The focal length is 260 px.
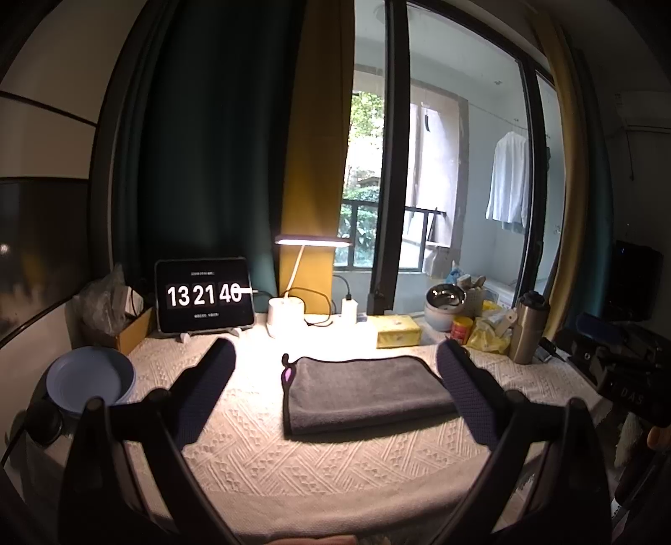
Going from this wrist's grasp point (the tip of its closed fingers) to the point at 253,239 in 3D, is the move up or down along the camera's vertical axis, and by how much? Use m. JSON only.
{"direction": "up", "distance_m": 0.114}

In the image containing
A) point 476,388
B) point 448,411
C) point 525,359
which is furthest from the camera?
point 525,359

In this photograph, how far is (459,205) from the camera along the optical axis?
2291 mm

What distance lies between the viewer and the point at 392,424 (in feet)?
1.140

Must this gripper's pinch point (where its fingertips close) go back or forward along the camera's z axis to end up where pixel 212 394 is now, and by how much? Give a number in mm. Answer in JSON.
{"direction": "back", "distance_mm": 47}

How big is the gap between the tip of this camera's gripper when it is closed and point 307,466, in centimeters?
26.1

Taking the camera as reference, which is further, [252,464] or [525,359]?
[525,359]

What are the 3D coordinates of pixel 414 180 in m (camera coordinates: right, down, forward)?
(0.976, -1.083, 2.837)

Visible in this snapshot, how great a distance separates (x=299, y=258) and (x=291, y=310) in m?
0.136

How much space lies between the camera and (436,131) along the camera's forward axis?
2.335m

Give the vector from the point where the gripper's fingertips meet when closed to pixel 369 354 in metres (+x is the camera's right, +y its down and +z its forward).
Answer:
(0.085, 0.160, 0.436)

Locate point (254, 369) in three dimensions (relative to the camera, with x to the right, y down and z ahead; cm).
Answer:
(-15.5, 19.5, 46.7)

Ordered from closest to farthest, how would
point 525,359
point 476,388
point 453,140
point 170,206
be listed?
point 476,388 → point 525,359 → point 170,206 → point 453,140

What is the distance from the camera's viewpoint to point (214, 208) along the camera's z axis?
596mm

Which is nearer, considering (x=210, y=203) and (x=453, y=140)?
(x=210, y=203)

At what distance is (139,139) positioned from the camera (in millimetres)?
449

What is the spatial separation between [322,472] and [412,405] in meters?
0.183

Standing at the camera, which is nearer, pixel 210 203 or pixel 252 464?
pixel 252 464

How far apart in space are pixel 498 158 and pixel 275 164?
6.668ft

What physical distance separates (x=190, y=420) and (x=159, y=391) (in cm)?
1.5

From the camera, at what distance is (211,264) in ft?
1.967

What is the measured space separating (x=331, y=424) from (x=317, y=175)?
517mm

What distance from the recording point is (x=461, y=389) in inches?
3.29

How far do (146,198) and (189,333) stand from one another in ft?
1.212

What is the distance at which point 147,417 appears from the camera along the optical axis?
0.178ft

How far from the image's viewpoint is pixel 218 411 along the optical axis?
13.18 inches

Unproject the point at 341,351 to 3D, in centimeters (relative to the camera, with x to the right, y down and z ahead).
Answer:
(2.0, 18.6, 57.5)
